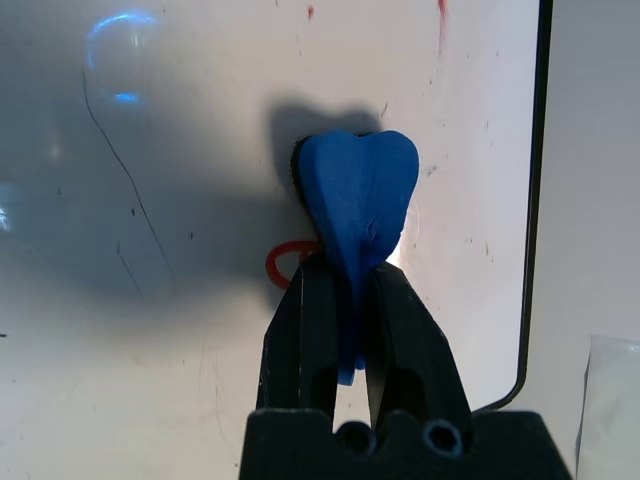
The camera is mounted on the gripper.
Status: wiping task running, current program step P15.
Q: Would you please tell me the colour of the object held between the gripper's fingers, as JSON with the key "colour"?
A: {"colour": "blue"}
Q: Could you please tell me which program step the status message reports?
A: The status message reports program step P15.
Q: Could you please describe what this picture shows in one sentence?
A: A black gripper is holding a blue eraser against a white board with a black edge, next to a partly hidden red mark.
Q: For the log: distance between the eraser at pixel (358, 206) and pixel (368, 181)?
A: around 7 millimetres
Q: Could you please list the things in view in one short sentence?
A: I can see a black gripper, a blue eraser, a white board with a black edge, some red and dark marks, and a pale sheet-like item at the lower right.
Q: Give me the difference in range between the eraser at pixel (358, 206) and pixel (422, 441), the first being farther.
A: around 46 millimetres
